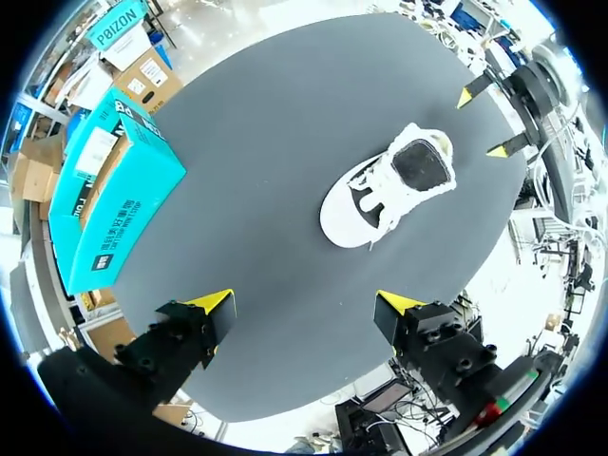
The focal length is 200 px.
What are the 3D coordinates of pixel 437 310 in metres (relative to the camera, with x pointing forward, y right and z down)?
(0.068, 0.057, 0.037)

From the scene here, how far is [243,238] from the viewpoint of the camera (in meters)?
0.299

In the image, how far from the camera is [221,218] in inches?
11.82

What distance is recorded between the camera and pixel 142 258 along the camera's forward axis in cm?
29.7

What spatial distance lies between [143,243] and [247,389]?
35.6 centimetres

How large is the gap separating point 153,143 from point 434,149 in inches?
15.53

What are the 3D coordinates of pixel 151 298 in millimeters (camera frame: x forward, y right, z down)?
(294, -310, 150)

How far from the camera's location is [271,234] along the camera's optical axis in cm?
29.9

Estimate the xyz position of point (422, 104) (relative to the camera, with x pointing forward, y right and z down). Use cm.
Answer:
(31.0, 24.1, -24.9)

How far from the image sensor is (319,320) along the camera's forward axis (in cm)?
29.3

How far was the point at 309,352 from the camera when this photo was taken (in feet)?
0.954

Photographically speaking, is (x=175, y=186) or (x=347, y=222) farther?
(x=175, y=186)

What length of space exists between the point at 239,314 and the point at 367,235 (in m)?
0.235

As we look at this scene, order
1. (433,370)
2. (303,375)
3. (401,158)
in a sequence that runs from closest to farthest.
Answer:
(433,370) < (401,158) < (303,375)

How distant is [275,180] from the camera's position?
303mm

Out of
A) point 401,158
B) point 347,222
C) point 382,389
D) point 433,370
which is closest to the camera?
point 433,370

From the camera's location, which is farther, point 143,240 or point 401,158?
point 143,240

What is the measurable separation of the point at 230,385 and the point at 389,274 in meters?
0.379

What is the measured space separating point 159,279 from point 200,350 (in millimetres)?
331

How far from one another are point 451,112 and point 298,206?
407mm

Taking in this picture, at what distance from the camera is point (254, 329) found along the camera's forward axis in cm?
29.3

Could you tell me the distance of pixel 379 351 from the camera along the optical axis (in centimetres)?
29.0

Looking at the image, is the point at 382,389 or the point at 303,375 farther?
the point at 382,389
